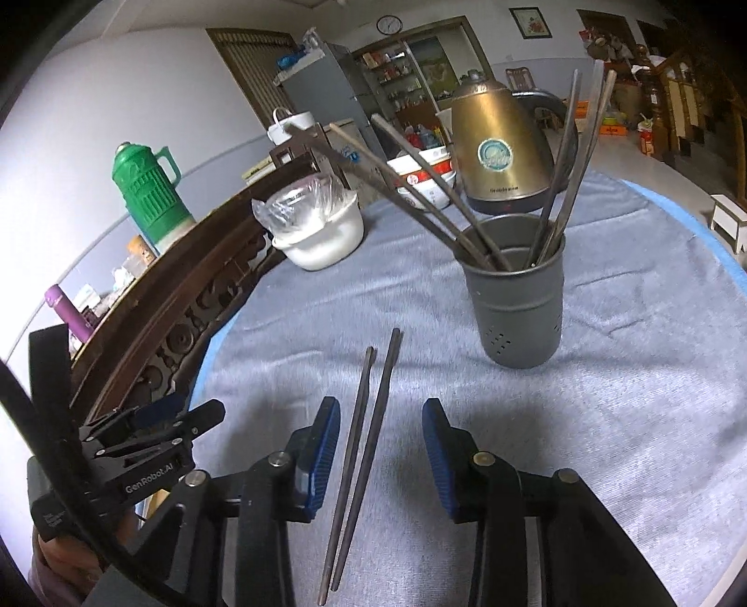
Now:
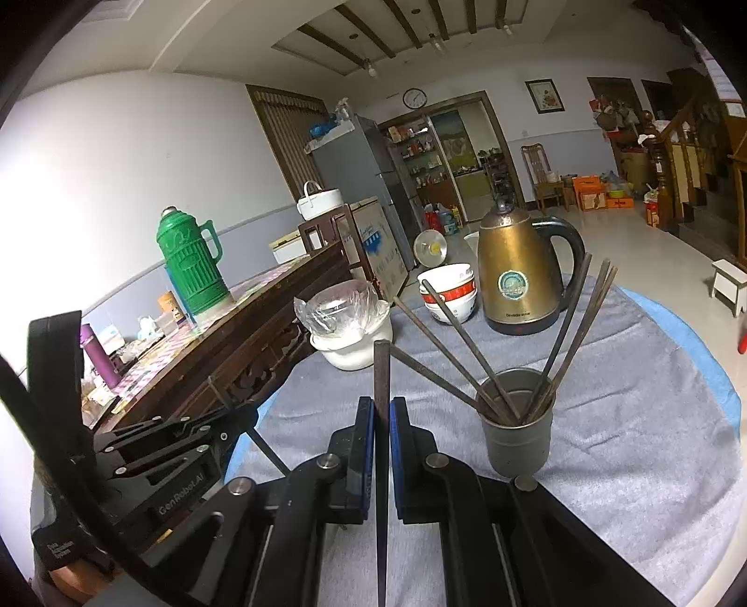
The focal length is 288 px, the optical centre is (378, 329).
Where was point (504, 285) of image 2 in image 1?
[485, 156]
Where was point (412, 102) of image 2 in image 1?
[386, 29]
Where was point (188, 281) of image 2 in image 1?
[145, 209]
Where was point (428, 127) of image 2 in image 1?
[405, 52]
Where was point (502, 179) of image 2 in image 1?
hidden
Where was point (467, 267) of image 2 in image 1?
[442, 147]
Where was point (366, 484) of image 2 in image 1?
on the gripper
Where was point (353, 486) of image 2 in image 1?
on the gripper
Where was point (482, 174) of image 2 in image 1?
hidden
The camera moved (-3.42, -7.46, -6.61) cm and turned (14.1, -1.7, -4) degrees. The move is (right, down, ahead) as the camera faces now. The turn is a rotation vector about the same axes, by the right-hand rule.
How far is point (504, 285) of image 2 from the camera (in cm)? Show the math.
Match in image 1: (485, 156)
Lens distortion: too large to triangulate
Estimated depth ≈ 45.2 cm
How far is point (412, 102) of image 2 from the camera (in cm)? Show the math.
Match in image 1: (386, 29)
Lens distortion: too large to triangulate
Estimated depth ≈ 344.8 cm
